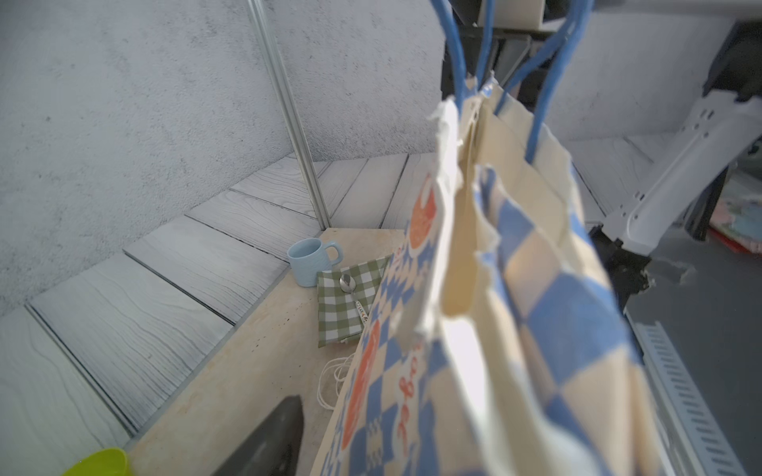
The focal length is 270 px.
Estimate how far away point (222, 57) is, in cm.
58.6
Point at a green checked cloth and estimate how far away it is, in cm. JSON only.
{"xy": [339, 324], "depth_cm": 54.6}
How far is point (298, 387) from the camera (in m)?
0.460
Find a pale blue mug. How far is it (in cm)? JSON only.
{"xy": [308, 255], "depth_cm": 63.4}
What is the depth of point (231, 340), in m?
0.559
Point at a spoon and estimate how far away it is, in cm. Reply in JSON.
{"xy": [347, 283], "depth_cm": 63.1}
